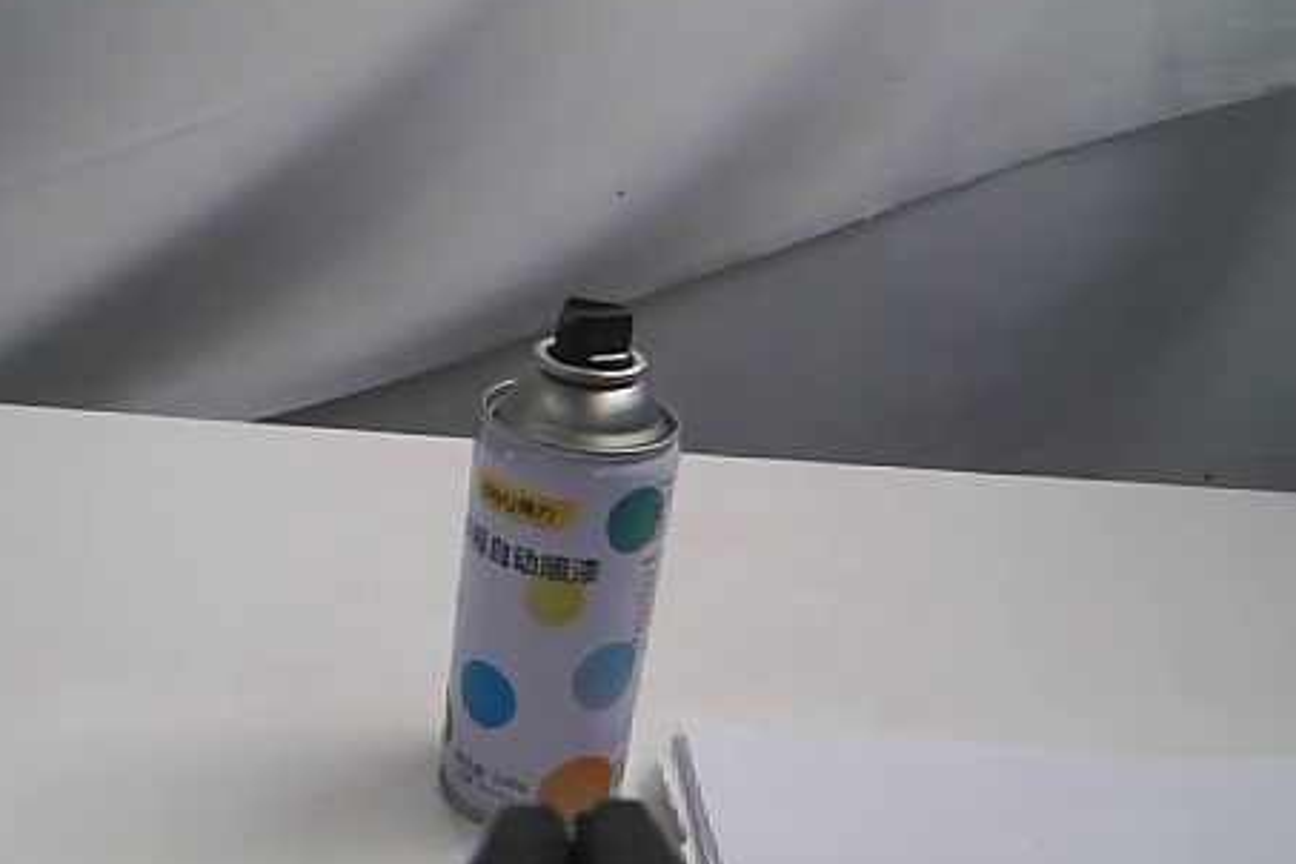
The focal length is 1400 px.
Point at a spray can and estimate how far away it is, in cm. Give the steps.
Pixel: (573, 476)
Edge pixels: (463, 546), (655, 579)
Size in pixels = √((655 - 463)² + (579 - 546)²) = 195 px
Physical size ≈ 5.6 cm
Depth = focal length × physical size / size in pixels = 1400 × 5.6 / 195 = 40.2 cm
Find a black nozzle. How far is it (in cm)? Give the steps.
Pixel: (593, 336)
Edge pixels: (556, 328), (630, 340)
Size in pixels = √((630 - 556)² + (340 - 328)²) = 75 px
Physical size ≈ 2.0 cm
Depth = focal length × physical size / size in pixels = 1400 × 2.0 / 75 = 37.3 cm
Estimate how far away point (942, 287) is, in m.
0.992
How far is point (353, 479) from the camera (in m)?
0.653
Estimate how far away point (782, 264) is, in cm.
95.6
